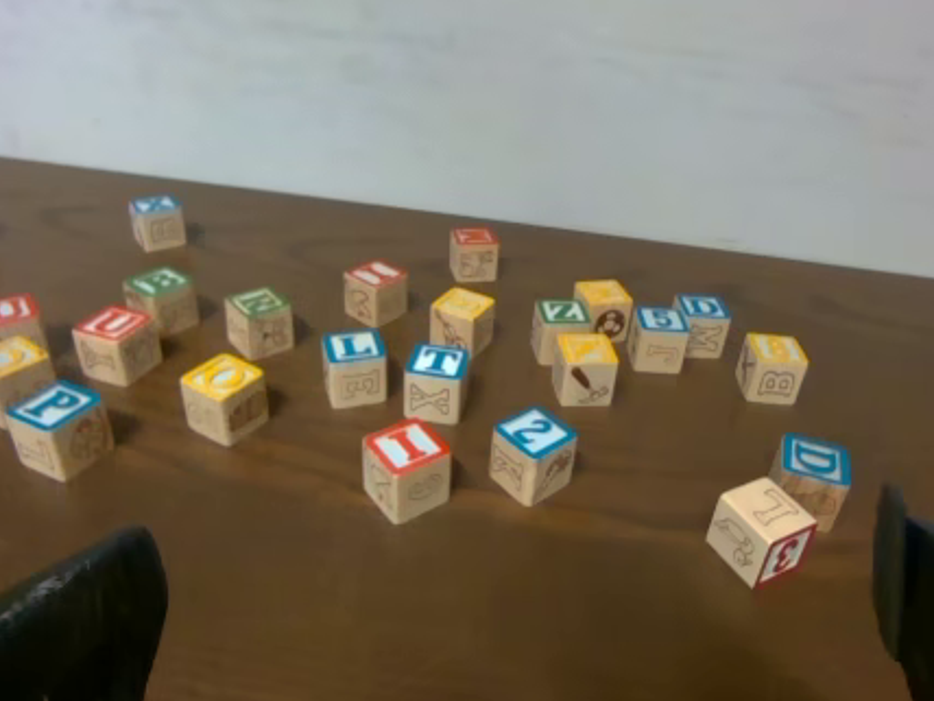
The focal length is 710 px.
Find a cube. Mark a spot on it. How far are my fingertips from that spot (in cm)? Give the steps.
Where the fingertips would meet: pixel (511, 593), depth: about 9.5 cm
Cube: pixel (760, 540), depth: about 29.3 cm
Ahead = object depth - fingertip depth = 29.3 - 9.5 = 19.8 cm
Right of the fingertips: about 10.3 cm
Down from the fingertips: about 5.1 cm
Straight-line distance = sqrt(ahead^2 + right^2 + down^2) = sqrt(19.8^2 + 10.3^2 + 5.1^2) = 22.9 cm
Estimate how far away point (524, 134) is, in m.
0.59
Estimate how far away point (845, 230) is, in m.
0.59
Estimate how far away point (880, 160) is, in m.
0.56
